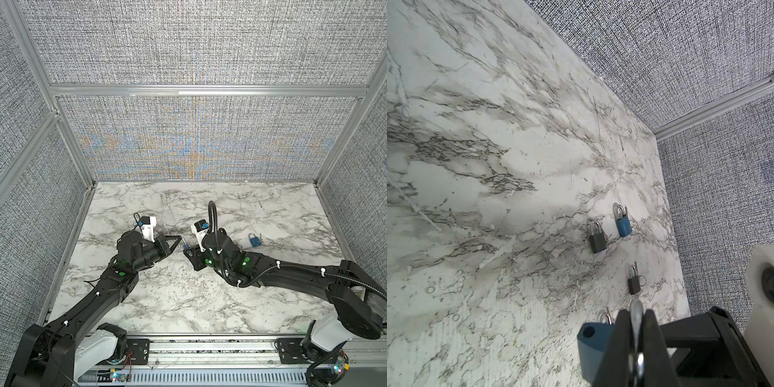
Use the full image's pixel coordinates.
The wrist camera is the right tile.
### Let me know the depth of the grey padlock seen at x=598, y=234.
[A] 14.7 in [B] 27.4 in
A

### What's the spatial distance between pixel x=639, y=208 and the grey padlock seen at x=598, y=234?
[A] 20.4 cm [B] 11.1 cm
A

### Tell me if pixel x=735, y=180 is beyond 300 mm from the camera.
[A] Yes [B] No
A

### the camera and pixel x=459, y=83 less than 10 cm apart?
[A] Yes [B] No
B

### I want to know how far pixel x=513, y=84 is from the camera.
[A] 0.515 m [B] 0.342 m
B

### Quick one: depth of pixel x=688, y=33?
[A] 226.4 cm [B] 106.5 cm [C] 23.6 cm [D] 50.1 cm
D

